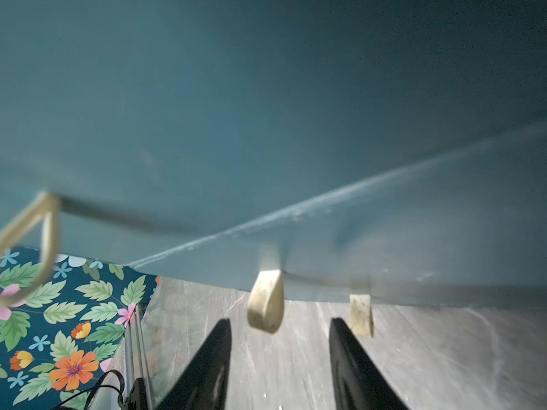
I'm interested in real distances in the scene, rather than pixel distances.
Euclidean distance the point at (37,343) to the point at (423,336) - 778 mm
range to the point at (423,336) - 147 mm
the point at (186,315) vs the point at (37,343) nearer - the point at (186,315)
camera depth of the point at (199,311) - 368 mm
